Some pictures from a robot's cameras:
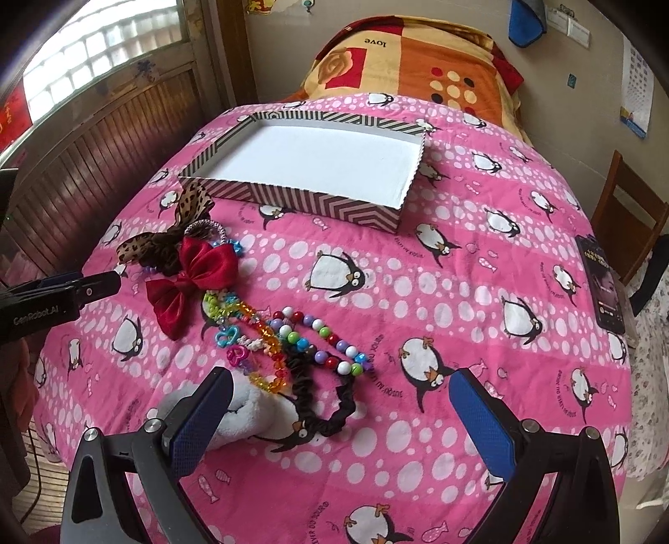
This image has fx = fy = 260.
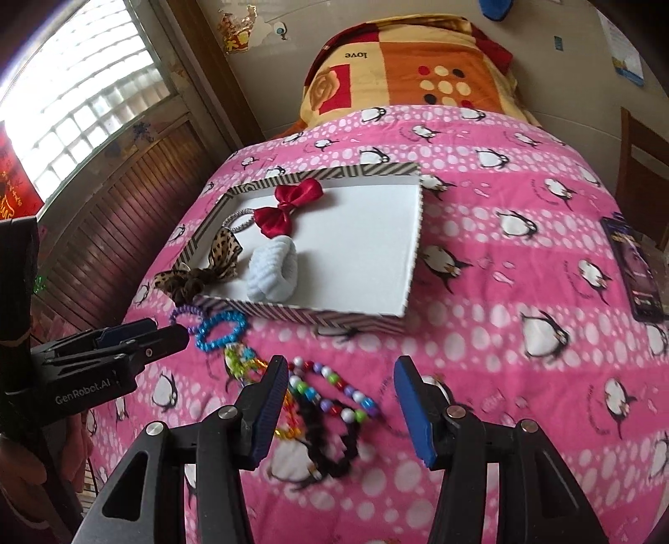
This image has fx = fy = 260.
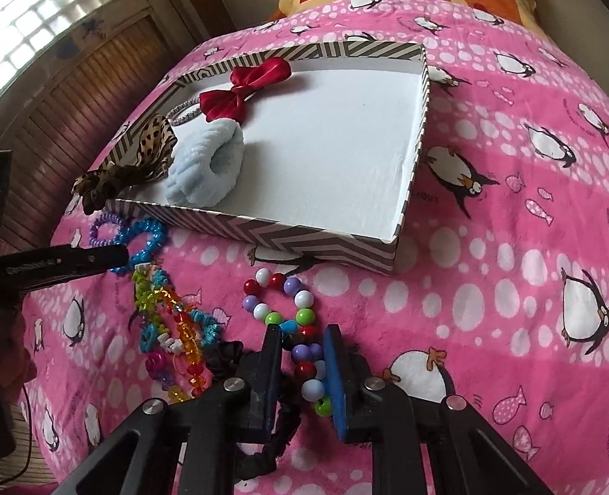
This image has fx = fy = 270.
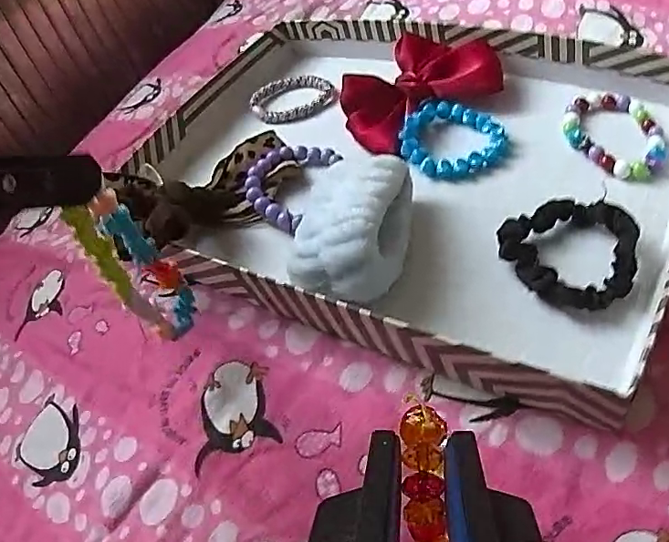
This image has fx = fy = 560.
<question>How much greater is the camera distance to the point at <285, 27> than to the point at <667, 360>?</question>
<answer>Something like 0.23 meters.</answer>
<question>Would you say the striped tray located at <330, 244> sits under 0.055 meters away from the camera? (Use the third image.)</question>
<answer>No</answer>
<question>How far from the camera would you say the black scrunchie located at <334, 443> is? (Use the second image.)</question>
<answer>It's about 0.18 meters away.</answer>
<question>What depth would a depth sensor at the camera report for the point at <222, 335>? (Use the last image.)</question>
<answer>0.29 meters from the camera.</answer>
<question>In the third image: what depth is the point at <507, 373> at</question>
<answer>That's 0.09 meters.</answer>
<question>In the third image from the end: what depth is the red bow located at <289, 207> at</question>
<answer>Depth: 0.34 meters.</answer>
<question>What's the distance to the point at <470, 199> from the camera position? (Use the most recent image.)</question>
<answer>It's about 0.29 meters away.</answer>
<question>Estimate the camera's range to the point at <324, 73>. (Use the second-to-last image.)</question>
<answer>0.25 meters, roughly.</answer>
